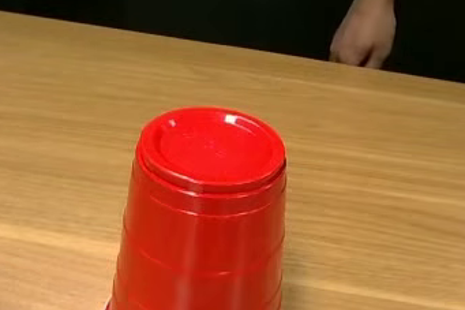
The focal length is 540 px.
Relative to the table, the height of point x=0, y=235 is 0.0 inches.
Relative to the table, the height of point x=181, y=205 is 4.1 inches.
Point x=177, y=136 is 4.5 inches above the table.
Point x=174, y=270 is 2.9 inches above the table.
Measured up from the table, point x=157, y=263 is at 2.9 inches.
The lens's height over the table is 9.1 inches.
